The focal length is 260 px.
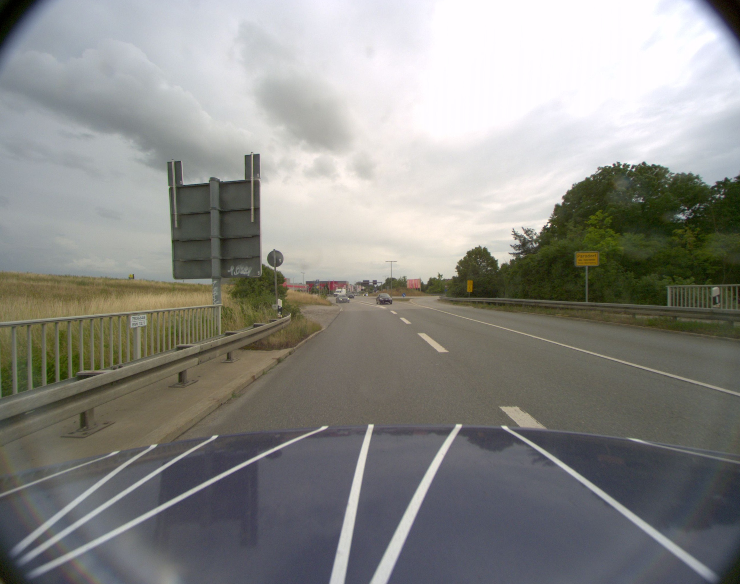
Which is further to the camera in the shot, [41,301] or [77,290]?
[77,290]

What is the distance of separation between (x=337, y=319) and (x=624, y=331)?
13117mm

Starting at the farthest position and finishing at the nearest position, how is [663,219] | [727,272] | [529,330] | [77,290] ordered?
[77,290] → [663,219] → [727,272] → [529,330]

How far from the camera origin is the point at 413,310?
776 inches

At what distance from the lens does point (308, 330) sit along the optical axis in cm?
938

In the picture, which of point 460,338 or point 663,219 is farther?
point 663,219

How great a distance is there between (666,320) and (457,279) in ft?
106

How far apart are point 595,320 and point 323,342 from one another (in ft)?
37.0

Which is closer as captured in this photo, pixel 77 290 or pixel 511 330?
pixel 511 330

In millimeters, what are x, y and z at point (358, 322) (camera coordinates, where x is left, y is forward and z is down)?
(694, 14055, 1522)

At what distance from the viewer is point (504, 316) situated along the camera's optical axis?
48.3 ft

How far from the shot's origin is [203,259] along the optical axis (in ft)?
31.5

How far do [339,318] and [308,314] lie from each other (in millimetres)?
3183

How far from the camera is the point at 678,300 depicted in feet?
36.2

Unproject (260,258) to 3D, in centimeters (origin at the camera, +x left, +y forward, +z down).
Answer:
(395, 924, -130)

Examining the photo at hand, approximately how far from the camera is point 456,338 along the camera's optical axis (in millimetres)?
8586

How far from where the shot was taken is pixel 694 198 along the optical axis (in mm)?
18972

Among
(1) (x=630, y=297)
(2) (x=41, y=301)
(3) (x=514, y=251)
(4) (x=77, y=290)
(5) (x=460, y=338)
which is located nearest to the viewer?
(5) (x=460, y=338)

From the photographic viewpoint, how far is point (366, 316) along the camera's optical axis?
17210 millimetres

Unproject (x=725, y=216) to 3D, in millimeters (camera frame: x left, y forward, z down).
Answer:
(-25322, 18618, -5596)

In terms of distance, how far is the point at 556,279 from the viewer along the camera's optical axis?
19185 mm

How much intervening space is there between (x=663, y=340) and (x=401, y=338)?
293 inches

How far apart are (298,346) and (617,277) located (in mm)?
18762
